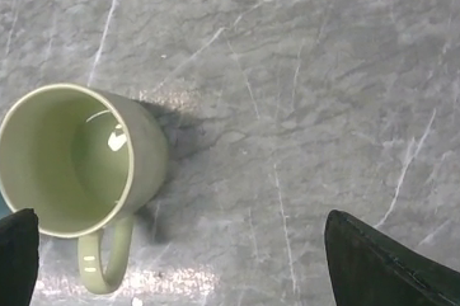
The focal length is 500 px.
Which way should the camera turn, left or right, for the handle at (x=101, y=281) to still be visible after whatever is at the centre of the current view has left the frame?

left

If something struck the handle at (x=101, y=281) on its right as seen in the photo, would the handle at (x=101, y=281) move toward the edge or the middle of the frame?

the edge

